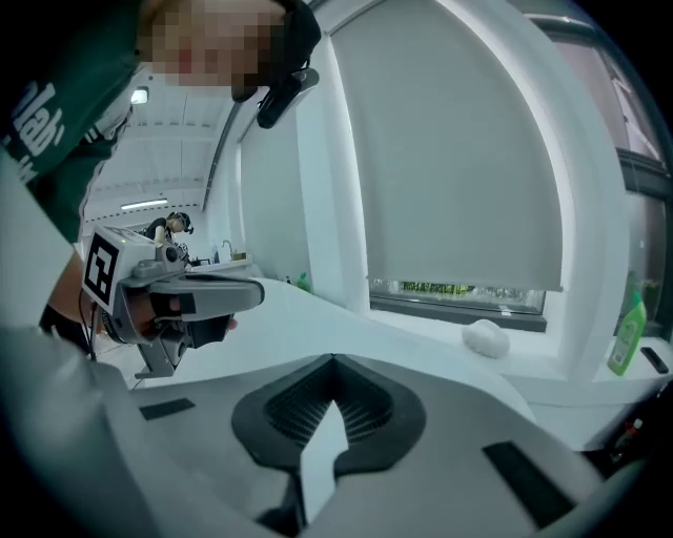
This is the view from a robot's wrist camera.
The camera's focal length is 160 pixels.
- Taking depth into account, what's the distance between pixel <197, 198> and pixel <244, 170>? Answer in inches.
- about 103.0 in
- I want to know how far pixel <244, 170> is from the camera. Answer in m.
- about 1.444 m
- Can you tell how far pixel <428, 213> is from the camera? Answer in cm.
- about 50.4 cm
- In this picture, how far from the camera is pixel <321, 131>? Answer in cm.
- about 54.5 cm
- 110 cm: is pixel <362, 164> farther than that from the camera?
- no
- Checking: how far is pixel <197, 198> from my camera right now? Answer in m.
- about 2.749 m
